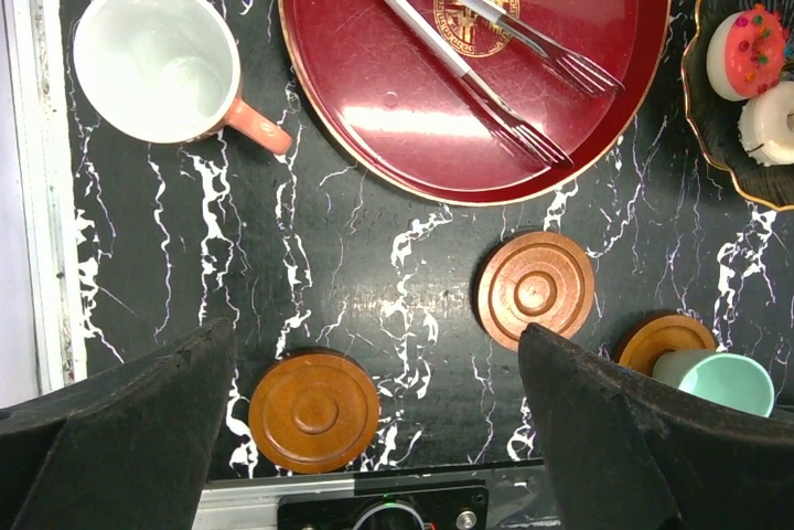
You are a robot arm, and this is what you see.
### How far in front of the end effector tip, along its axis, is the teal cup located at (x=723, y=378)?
11.0 cm

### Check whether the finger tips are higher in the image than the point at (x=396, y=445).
yes

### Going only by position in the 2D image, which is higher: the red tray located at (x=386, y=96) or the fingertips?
the red tray located at (x=386, y=96)

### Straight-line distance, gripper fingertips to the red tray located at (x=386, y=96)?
26.6 cm

